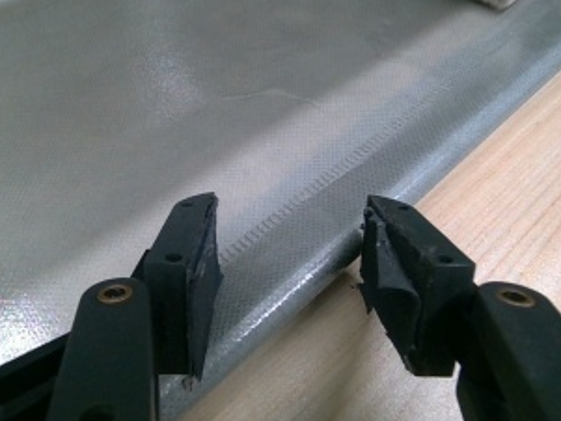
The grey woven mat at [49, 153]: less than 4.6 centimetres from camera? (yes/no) No.
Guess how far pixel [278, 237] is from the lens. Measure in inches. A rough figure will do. 4 inches.
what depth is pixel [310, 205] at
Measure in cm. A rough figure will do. 10 centimetres.
